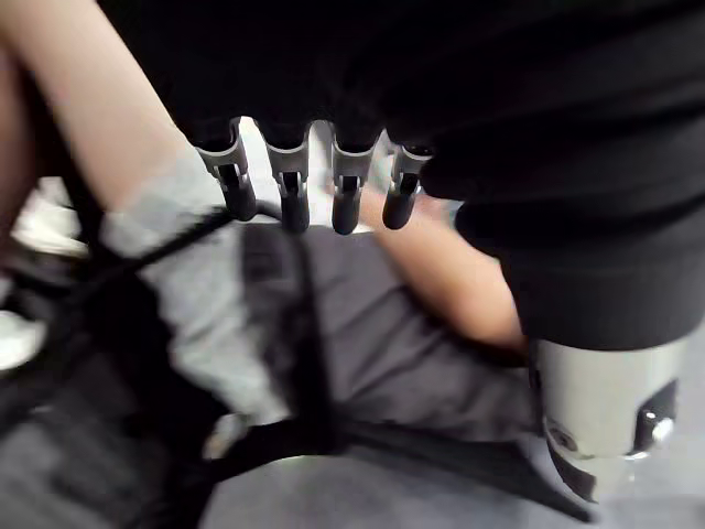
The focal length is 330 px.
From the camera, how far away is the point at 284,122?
0.082 m

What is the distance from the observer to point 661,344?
8.8cm

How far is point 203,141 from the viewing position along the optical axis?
103mm

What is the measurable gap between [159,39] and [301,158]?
6.4 cm

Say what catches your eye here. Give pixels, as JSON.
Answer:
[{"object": "seated person", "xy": [329, 332]}]

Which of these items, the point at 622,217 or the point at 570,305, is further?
the point at 570,305

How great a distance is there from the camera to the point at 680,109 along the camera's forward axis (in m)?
0.045

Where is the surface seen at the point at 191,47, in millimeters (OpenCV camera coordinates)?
(-32, -43, 62)

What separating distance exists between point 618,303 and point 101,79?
0.360 m

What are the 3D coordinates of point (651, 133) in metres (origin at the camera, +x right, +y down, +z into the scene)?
(0.042, -0.021, 0.048)

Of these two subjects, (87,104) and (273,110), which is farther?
(87,104)

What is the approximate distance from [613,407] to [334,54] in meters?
0.135

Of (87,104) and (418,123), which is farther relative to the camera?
(87,104)

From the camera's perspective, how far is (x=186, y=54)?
0.063m

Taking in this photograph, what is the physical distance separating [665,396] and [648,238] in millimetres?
80

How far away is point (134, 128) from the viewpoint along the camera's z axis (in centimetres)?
27.0

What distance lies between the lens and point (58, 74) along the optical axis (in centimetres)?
26.1

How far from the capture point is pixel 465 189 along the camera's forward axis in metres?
0.072
